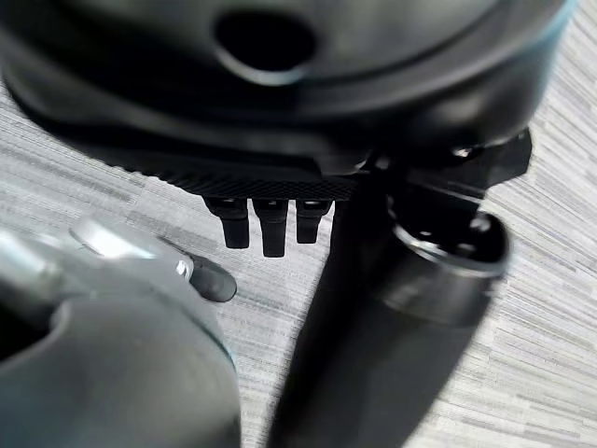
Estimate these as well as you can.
### Can you tell how far the spot at (23, 315) is from the camera?
107 mm

### Depth check: which is nearer the camera, the spot at (20, 257) or the spot at (415, 182)?
The spot at (415, 182)

### Tell me: the spot at (507, 27) or the spot at (332, 234), which is nearer the camera?
The spot at (507, 27)

### What is the direct line distance between the spot at (415, 182) and the spot at (507, 27)?
31 mm

### Camera distance of the spot at (455, 338)?
68 mm

### How far do you reckon the spot at (23, 315) is from the spot at (20, 257)?
31 mm

### How far away from the viewer does the spot at (402, 416) sit?
78 mm

